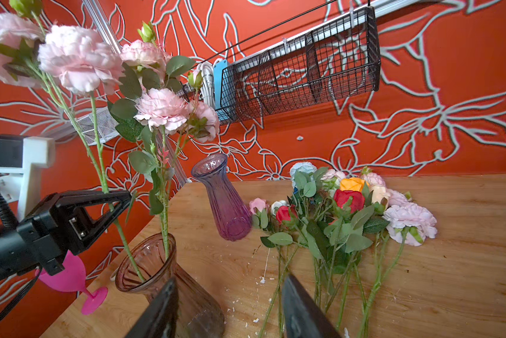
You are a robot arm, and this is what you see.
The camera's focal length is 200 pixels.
Suppose the brown vase at pixel x=200, y=330 and the purple vase at pixel x=231, y=214 traded spots. Would the brown vase at pixel x=200, y=330 then be nearer the camera than the purple vase at pixel x=231, y=214?
=> No.
Would the brown vase at pixel x=200, y=330 take up more of the picture if it were relocated to the purple vase at pixel x=231, y=214's position?
=> No.
